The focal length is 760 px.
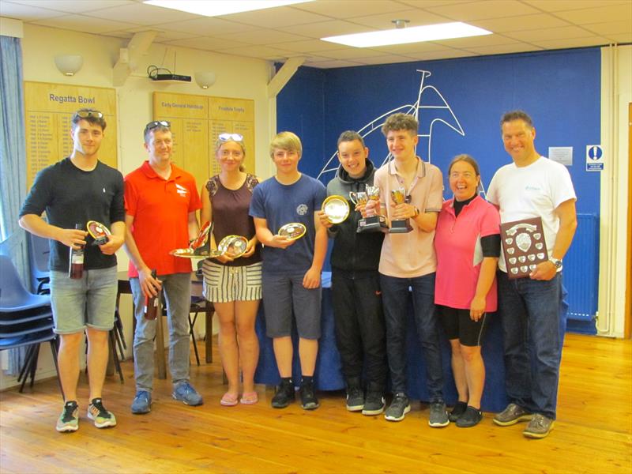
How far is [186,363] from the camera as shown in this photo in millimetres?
4410

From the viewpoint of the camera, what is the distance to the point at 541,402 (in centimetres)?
381

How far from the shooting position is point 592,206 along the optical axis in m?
6.25

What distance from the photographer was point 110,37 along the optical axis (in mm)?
5512

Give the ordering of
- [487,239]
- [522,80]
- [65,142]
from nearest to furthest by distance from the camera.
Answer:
[487,239] → [65,142] → [522,80]

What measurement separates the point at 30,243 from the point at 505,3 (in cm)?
336

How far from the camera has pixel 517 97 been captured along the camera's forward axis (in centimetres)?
656

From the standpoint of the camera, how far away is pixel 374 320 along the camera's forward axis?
13.3 feet

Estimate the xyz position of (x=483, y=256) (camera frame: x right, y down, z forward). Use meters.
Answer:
(0.82, 0.09, 3.74)

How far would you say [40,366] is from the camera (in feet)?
16.6

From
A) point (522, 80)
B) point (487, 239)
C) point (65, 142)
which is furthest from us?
point (522, 80)

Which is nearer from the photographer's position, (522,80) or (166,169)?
(166,169)

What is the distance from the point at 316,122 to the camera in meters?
7.65

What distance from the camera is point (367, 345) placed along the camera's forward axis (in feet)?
13.5

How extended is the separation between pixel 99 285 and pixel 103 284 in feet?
0.06

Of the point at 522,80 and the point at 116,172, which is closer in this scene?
the point at 116,172

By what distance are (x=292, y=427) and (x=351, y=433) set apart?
1.07ft

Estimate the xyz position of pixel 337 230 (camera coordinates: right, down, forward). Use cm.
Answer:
(11, -4, 403)

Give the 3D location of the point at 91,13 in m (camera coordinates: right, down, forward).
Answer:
(-1.37, -1.36, 4.66)

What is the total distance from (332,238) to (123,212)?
111 centimetres

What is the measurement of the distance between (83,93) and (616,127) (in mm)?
4101

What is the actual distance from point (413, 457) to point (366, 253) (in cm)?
106

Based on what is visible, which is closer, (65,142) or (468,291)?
(468,291)
